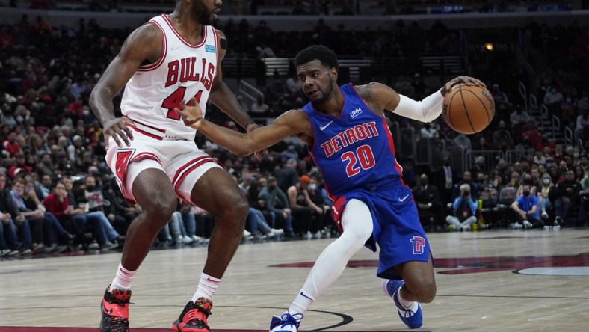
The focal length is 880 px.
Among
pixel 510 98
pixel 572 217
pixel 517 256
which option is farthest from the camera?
pixel 510 98

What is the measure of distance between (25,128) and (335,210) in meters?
13.9

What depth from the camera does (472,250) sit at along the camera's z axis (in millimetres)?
11727

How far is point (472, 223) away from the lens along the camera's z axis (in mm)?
19062

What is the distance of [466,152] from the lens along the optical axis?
23109 millimetres

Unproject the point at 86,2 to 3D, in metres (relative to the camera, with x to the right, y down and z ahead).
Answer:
(-6.57, -5.16, 27.86)

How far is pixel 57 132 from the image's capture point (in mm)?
16812

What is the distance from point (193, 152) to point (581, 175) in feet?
50.6

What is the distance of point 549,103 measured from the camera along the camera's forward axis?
27.8 meters

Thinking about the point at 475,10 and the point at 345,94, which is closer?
the point at 345,94

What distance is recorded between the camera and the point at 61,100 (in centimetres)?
1903

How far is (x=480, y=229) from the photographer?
19.2 metres

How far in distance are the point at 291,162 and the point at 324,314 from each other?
13095mm

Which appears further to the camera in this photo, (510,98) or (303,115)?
(510,98)

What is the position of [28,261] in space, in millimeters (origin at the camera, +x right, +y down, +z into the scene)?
(-3767, 1347, 12477)

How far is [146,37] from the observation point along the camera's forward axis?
514 cm

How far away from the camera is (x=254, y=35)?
2825 centimetres

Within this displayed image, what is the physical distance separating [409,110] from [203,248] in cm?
969

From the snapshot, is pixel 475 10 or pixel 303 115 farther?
pixel 475 10

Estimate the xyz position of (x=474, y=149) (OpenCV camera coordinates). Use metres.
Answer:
(5.04, -0.47, 24.72)

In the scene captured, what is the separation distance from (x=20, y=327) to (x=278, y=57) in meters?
22.6

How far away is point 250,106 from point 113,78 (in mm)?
20107

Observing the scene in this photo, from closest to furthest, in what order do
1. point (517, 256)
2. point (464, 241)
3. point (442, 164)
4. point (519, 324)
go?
point (519, 324) < point (517, 256) < point (464, 241) < point (442, 164)
